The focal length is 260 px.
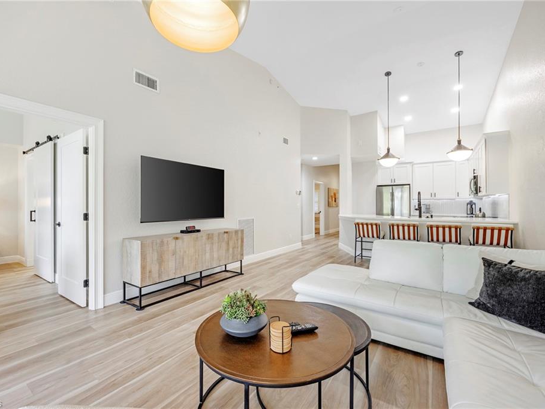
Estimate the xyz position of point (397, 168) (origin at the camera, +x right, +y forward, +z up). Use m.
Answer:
(3.79, 7.91, 1.11)

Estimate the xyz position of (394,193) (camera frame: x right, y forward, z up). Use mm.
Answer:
(3424, 7325, 316)

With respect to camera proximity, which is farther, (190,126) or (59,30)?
(190,126)

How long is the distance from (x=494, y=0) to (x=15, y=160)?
8325 millimetres

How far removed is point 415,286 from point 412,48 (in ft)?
12.8

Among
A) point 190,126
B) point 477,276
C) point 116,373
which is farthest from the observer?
point 190,126

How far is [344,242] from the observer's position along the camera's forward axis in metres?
6.68

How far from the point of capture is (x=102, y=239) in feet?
9.53

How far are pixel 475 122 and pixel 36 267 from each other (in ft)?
35.1

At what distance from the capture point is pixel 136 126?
3.25 metres

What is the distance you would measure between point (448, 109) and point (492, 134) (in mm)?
2766

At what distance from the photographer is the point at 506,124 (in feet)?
13.4

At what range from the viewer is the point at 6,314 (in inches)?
105

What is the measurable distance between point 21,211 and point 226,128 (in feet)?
14.9

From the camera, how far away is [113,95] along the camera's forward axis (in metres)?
3.01

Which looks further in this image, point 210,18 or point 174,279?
point 174,279

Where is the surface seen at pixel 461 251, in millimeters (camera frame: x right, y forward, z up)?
(1724, 2379, -429)

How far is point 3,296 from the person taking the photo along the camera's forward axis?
125 inches

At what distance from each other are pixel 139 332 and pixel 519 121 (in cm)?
504

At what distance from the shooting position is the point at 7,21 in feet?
7.37

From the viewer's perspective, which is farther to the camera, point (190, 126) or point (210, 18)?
point (190, 126)

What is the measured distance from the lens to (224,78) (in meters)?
4.53

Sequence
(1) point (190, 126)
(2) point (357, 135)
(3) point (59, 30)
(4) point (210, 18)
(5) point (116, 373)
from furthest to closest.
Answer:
(2) point (357, 135) → (1) point (190, 126) → (3) point (59, 30) → (5) point (116, 373) → (4) point (210, 18)
